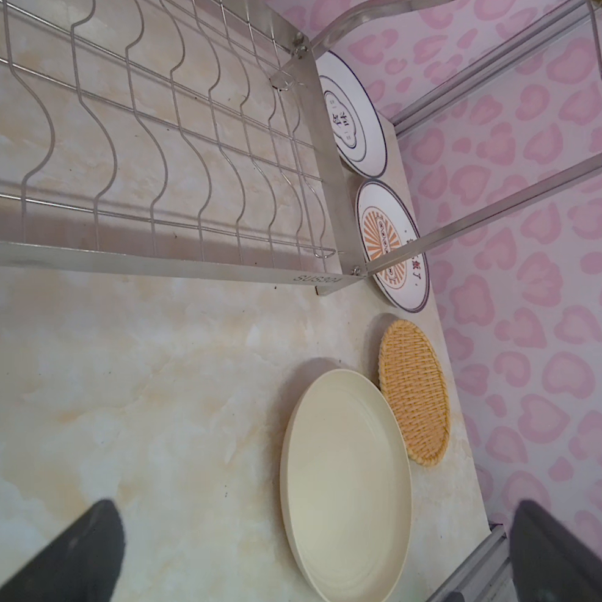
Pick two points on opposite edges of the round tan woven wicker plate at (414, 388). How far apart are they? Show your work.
Physical size ~ 17.9 cm
Edges: (390, 326), (443, 457)
Size in pixels = sqrt((443 - 390)**2 + (457 - 326)**2) = 141 px
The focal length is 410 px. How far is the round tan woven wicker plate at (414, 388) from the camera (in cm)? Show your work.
Depth = focal length * physical size / size in pixels = 410 * 17.9 / 141 = 52.0 cm
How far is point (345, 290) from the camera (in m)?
0.52
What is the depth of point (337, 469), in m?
0.41
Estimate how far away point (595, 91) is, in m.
0.66
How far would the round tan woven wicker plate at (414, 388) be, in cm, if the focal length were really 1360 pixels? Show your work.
Depth = focal length * physical size / size in pixels = 1360 * 17.9 / 141 = 172.7 cm
